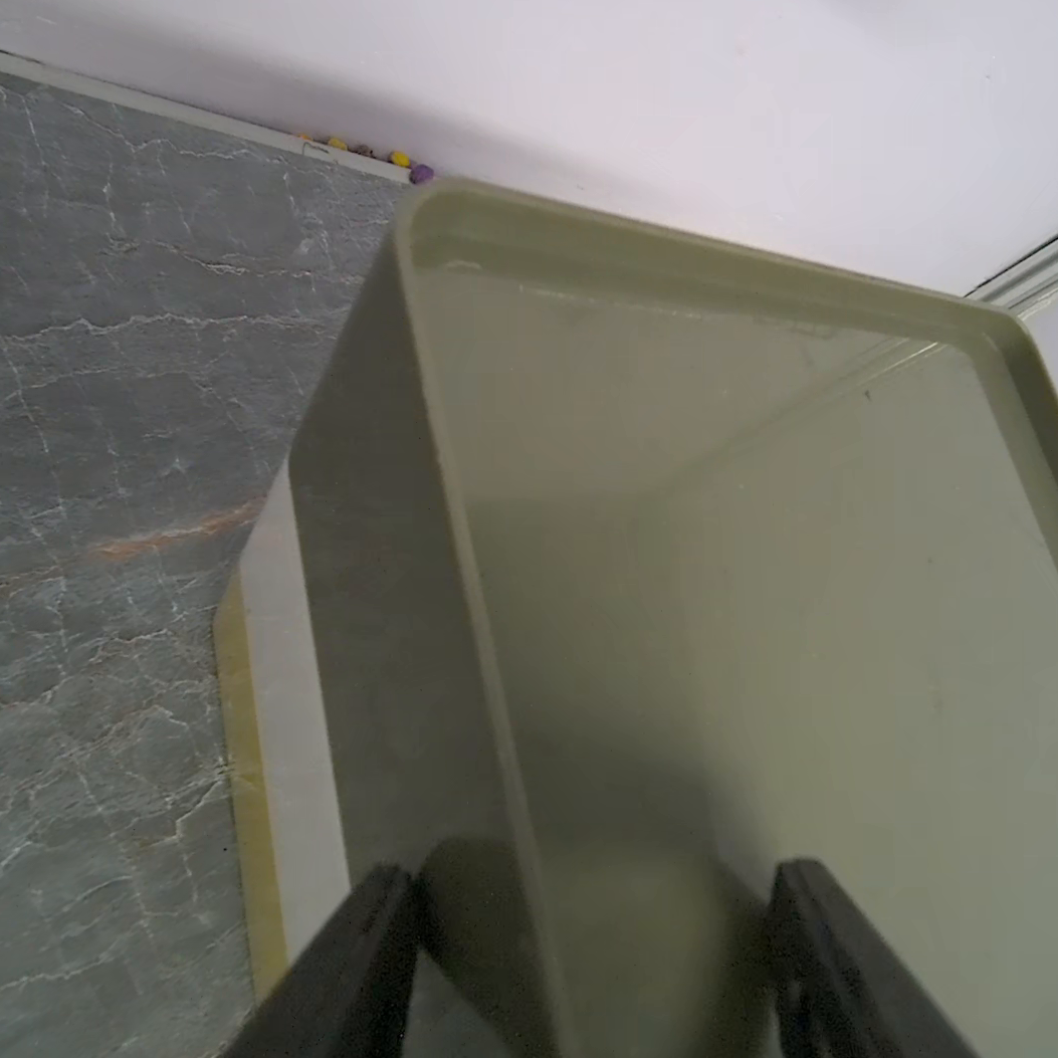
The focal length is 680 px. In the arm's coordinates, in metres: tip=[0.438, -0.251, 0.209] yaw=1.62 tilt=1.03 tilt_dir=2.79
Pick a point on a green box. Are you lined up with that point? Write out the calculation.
Green box: at (808, 601)
Going straight down, the gripper lands at: (578, 898)
Gap right in the image ≈ 0.043 m
Gap up in the image ≈ 0.046 m
Image right, in the arm's axes = (cos(yaw), sin(yaw)) = (cos(1.62), sin(1.62)) = (-0.049, 0.999)
Image up, in the arm's axes = (-sin(yaw), cos(yaw)) = (-0.999, -0.049)
Move = gap right * image right + gap up * image up = 0.043 * (-0.049, 0.999) + 0.046 * (-0.999, -0.049) = (-0.048, 0.041) m
Target = tip + move = (0.438, -0.251) + (-0.048, 0.041) = (0.390, -0.210) m
Length of the move = sqrt((-0.048)^2 + 0.041^2) = 0.063 m
Lined up (within 0.02 m)? 0.063 >= 0.02, so no
